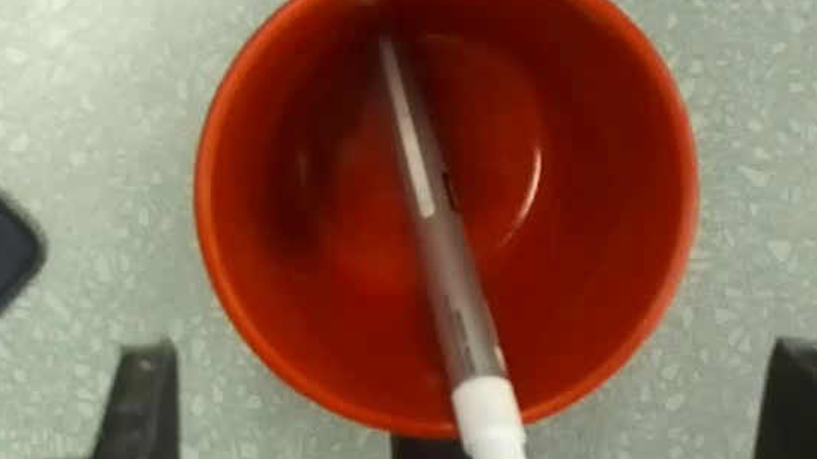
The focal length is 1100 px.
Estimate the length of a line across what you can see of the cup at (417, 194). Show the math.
True size ≈ 9.3 cm
Opposite edges: (197, 233), (694, 146)
Apparent size = √((694 − 197)² + (233 − 146)²) = 505 px
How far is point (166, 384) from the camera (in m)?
0.147
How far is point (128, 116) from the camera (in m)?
0.295
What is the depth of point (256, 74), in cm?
20.8
